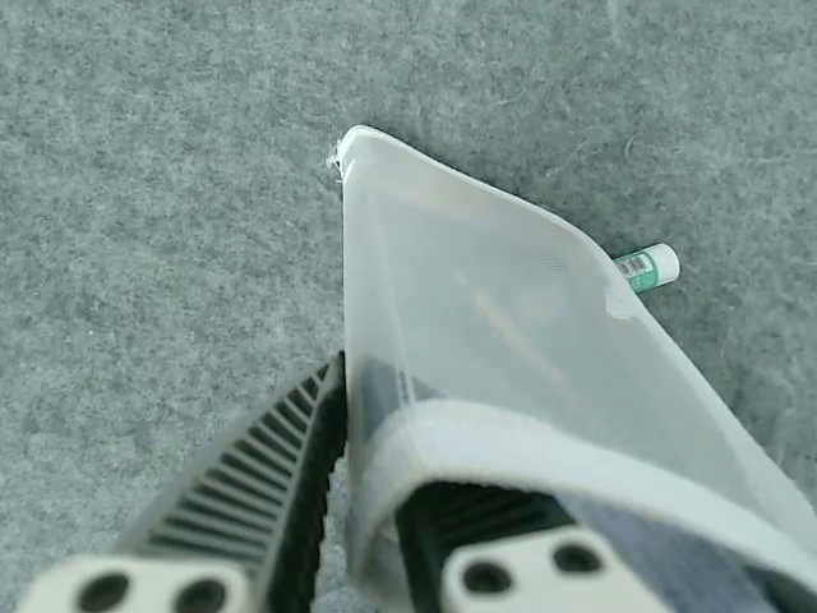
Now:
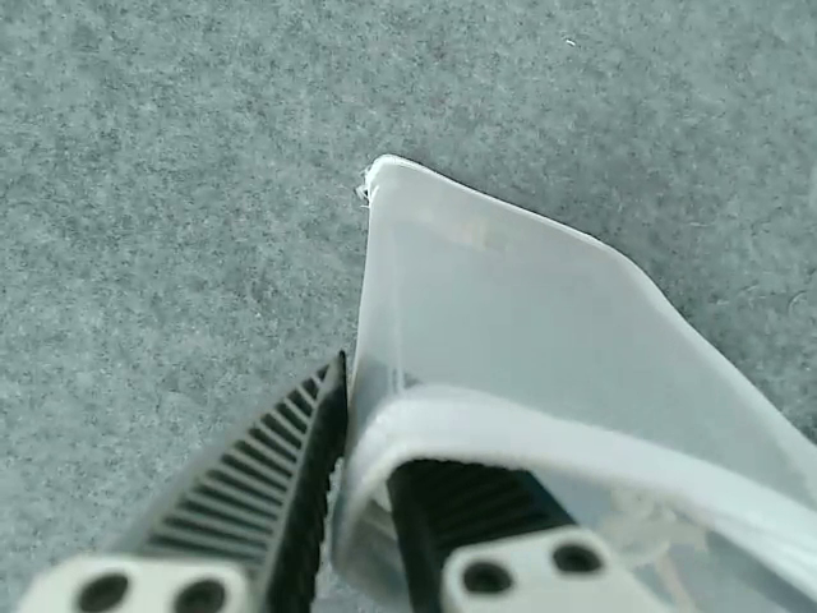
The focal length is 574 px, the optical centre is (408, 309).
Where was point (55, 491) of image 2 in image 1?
out of view
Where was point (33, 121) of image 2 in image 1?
out of view
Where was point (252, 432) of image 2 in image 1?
on the gripper
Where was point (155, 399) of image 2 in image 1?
[17, 446]
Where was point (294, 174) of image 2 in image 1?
[80, 184]
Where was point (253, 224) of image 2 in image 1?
[55, 246]
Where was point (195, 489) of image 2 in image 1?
on the gripper
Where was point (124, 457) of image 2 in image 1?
[8, 510]
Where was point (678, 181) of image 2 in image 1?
[474, 72]
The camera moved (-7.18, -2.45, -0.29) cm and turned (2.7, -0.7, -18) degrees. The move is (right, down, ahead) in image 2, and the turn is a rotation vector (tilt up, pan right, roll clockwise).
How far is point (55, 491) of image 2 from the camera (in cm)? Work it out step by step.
In image 1: out of view, so can't triangulate
Depth by eye ≈ 26.4 cm
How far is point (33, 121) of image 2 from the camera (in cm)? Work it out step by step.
In image 1: out of view, so can't triangulate
Depth by eye ≈ 26.5 cm
